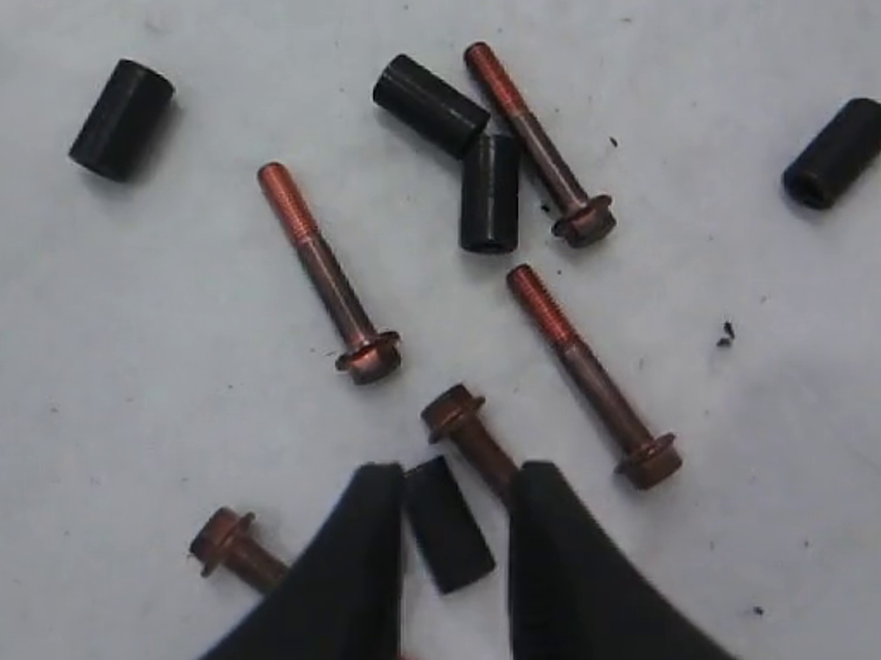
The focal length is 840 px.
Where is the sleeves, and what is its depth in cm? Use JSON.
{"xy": [120, 118], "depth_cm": 24.9}
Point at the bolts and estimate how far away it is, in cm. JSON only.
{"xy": [329, 273], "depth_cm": 24.5}
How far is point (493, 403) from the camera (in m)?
0.25
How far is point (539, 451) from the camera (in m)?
0.25
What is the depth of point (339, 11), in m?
0.27
